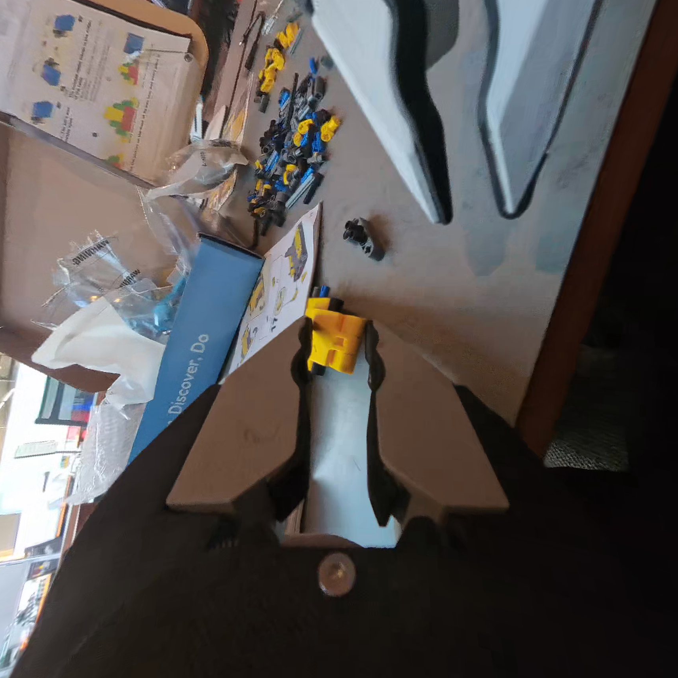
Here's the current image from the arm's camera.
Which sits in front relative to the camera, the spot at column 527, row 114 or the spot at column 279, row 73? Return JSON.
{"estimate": "spot at column 527, row 114"}

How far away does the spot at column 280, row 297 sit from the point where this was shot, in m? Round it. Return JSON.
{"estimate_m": 0.24}

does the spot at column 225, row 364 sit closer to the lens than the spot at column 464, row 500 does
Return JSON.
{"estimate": false}

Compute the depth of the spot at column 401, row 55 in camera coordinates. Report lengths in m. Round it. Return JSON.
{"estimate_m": 0.08}

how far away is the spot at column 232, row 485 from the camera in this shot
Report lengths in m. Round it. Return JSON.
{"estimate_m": 0.07}

